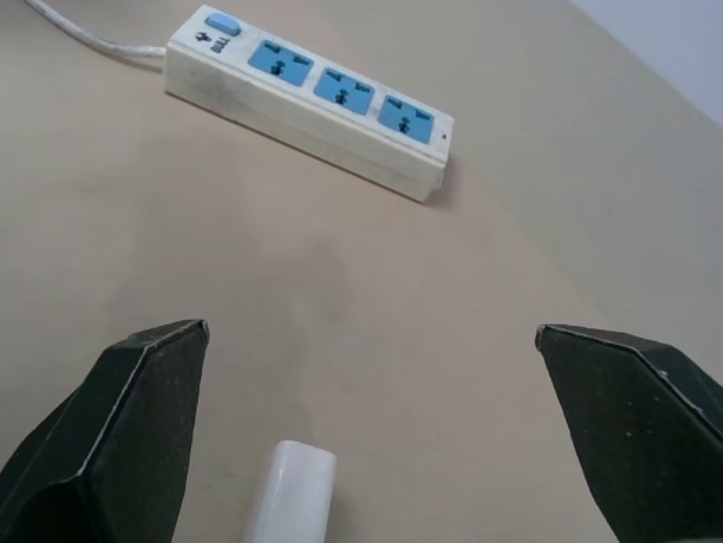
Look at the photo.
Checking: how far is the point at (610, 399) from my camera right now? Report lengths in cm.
The point at (610, 399) sits about 8.2 cm away.

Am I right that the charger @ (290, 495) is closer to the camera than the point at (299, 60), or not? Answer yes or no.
yes

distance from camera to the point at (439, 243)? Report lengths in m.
It's roughly 0.302 m from the lens.

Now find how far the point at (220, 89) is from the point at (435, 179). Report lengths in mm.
Roughly 123 mm in a straight line.

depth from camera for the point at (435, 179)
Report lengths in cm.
Roughly 30.2 cm from the viewpoint.

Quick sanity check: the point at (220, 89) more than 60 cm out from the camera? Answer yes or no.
no

